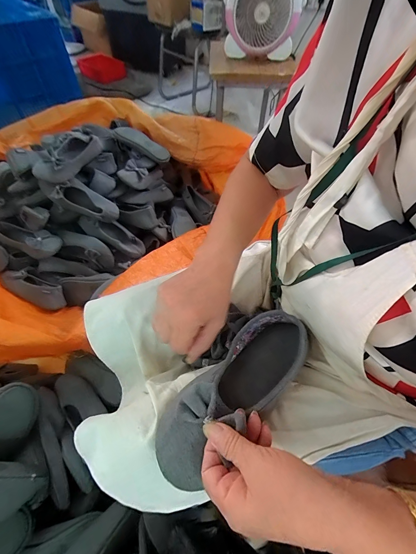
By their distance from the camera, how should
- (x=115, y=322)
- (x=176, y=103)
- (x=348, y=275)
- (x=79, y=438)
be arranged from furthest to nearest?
1. (x=176, y=103)
2. (x=115, y=322)
3. (x=79, y=438)
4. (x=348, y=275)

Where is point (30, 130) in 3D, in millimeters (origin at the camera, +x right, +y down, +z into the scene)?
(-875, -722, 1246)

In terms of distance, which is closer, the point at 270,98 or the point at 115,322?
the point at 115,322

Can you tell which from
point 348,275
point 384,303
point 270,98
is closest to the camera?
point 384,303

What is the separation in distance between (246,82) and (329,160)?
899mm

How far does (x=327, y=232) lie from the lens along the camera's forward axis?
0.847ft

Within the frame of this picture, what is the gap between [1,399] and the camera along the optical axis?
52.0 cm

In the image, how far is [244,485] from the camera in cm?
21.9

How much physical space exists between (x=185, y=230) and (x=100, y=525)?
810 millimetres

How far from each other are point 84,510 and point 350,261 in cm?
64.7

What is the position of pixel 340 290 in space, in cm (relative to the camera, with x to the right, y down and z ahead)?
(12.4, 1.2, 25.0)

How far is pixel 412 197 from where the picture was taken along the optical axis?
0.184 metres

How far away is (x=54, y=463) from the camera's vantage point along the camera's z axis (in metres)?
0.525

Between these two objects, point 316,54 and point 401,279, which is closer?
point 401,279

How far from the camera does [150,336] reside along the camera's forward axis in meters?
0.410

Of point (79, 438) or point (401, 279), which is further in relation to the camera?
point (79, 438)

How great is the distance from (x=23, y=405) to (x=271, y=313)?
0.552m

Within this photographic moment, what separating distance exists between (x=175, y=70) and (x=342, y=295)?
246.2 cm

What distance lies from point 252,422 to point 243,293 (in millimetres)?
199

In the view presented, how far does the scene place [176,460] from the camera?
0.261 m

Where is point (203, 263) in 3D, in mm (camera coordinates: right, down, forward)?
(-6, -17, 324)

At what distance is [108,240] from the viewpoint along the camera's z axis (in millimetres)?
876

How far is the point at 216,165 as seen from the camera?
1007 millimetres
